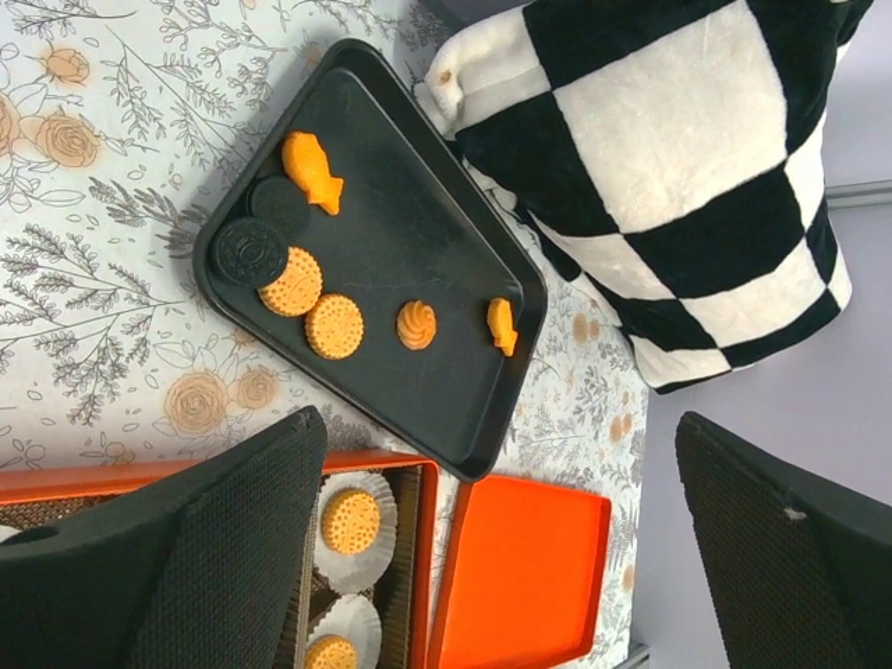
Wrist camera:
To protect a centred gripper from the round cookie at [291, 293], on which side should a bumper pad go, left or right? left
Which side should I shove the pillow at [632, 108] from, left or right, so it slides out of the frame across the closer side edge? left
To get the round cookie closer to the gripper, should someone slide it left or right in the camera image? right
